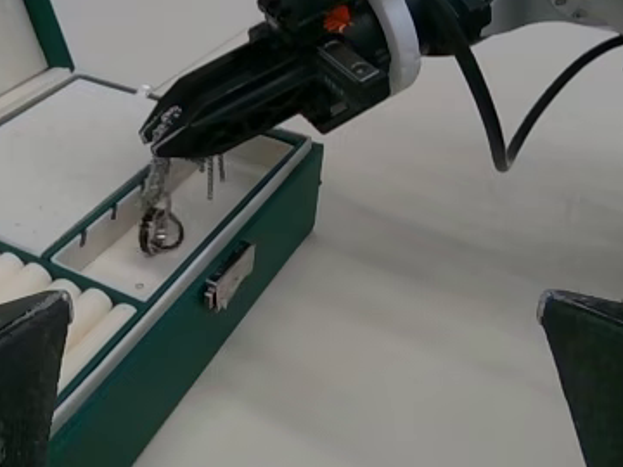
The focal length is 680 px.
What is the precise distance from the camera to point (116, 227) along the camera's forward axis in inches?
12.24

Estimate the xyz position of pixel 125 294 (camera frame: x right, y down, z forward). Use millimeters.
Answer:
(-73, 24, 260)

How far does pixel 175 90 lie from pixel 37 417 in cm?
22.6

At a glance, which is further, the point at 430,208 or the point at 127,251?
the point at 430,208

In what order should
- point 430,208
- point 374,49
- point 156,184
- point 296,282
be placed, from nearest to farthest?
point 374,49, point 156,184, point 296,282, point 430,208

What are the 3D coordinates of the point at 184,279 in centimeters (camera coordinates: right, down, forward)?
(-5.1, 1.9, 26.8)

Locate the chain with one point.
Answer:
(156, 217)

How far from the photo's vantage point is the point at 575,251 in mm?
402

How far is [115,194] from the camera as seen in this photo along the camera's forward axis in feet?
1.029

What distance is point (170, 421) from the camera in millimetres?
292

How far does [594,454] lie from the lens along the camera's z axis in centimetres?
9.0

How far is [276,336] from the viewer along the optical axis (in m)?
0.335

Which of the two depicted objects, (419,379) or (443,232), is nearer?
(419,379)

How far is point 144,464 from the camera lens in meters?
0.274

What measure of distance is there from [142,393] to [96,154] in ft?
0.456

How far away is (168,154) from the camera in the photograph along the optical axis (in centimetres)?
28.6

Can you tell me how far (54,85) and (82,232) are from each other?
0.478 feet
